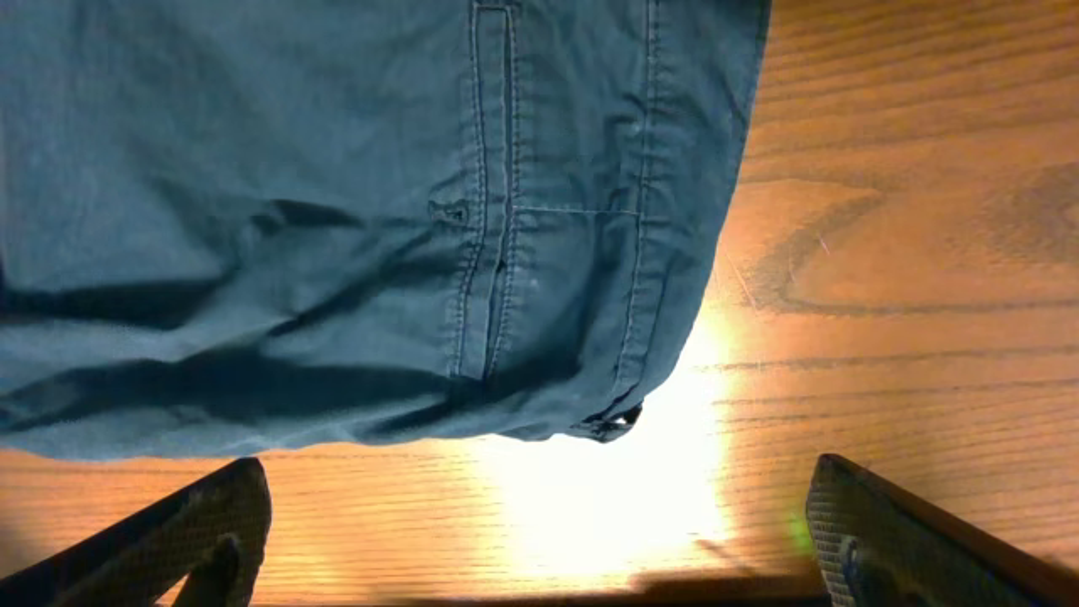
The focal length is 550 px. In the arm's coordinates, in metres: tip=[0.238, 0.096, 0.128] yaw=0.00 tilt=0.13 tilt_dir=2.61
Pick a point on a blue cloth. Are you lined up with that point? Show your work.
Blue cloth: at (365, 204)
Where the gripper would land: (572, 268)
Error right in the picture ≈ -0.086 m
Error up in the picture ≈ 0.023 m
Picture right, in the arm's axes = (cos(yaw), sin(yaw)) = (cos(0.00), sin(0.00)) = (1.000, 0.000)
Picture up, in the arm's axes = (-sin(yaw), cos(yaw)) = (0.000, 1.000)
Move = error right × picture right + error up × picture up = -0.086 × (1.000, 0.000) + 0.023 × (0.000, 1.000) = (-0.086, 0.023) m
Target = tip + move = (0.238, 0.096) + (-0.086, 0.023) = (0.152, 0.119) m
Distance to move = √((-0.086)² + 0.023²) = 0.089 m
Lined up (within 0.02 m)? 0.089 ≥ 0.02, so no
